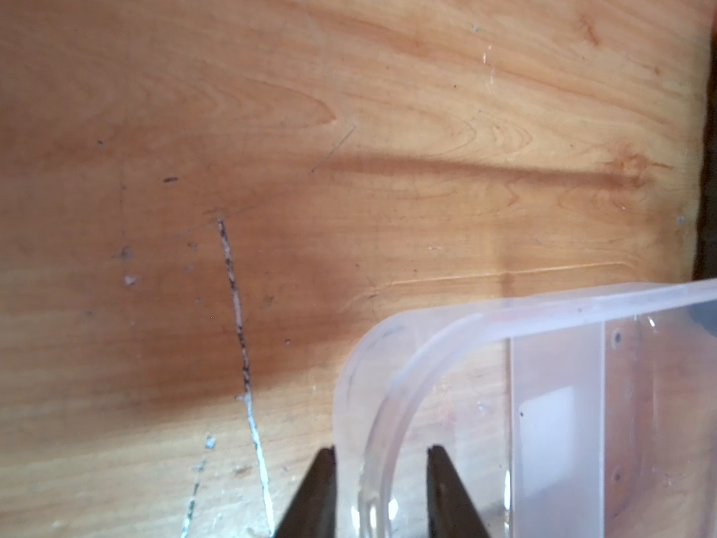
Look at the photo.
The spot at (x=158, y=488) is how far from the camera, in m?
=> 0.107
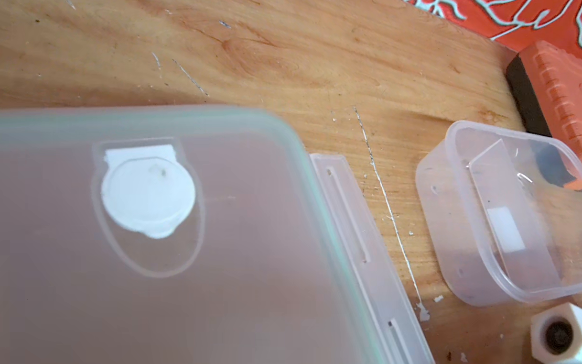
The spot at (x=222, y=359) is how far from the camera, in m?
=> 0.167
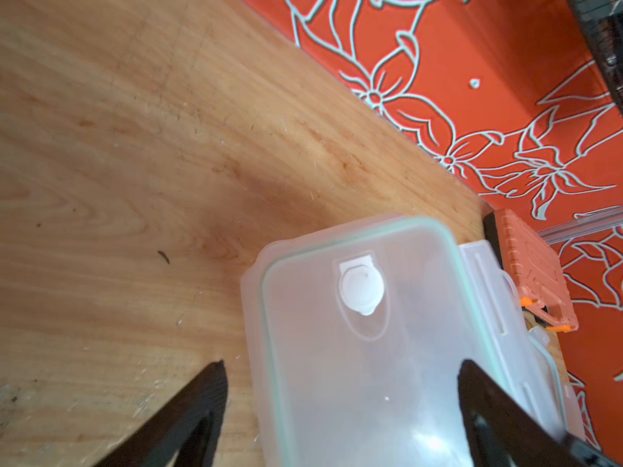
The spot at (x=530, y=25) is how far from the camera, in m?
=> 0.342
